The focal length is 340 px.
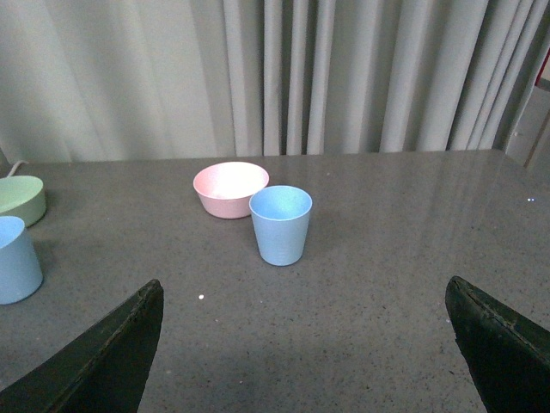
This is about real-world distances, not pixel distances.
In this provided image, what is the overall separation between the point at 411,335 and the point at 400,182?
0.335m

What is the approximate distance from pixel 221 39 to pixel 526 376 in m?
0.635

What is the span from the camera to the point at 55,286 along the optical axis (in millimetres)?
415

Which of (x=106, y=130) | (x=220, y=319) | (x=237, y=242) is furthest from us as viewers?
(x=106, y=130)

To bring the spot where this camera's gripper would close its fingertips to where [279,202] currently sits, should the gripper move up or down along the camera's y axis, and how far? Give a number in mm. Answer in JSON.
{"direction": "up", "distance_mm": 33}

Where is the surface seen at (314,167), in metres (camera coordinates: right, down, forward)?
(0.078, -0.085, 0.673)

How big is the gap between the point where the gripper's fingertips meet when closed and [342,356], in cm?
26.3

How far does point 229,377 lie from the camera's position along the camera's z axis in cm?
31.4

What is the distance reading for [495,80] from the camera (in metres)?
0.620

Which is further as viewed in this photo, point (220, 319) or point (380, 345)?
point (220, 319)

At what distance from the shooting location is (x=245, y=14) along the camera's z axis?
55.4 cm

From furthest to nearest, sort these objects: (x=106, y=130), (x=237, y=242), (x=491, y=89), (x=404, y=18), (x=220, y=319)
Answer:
(x=106, y=130), (x=491, y=89), (x=404, y=18), (x=237, y=242), (x=220, y=319)

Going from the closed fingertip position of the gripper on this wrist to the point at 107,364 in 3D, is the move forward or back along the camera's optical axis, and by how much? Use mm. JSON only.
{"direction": "back", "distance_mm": 30}

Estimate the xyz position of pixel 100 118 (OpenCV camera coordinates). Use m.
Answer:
(-0.349, -0.184, 0.676)

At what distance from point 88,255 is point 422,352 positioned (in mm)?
426

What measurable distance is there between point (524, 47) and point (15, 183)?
35.32 inches

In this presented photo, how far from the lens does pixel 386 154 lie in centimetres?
71.9

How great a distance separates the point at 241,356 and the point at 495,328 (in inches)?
11.38

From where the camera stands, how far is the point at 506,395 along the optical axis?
7.7 centimetres

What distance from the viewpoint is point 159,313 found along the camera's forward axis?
0.313ft

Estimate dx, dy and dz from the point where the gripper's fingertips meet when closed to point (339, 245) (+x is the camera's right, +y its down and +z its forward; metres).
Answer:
(0.080, 0.025, 0.368)

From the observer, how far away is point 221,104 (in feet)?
2.164

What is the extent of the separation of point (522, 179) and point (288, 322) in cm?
53.3

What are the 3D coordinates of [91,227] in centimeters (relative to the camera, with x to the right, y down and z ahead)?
(-28.0, 2.6, 51.8)

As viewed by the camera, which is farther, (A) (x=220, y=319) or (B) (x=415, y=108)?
(B) (x=415, y=108)

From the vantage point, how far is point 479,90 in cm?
63.0
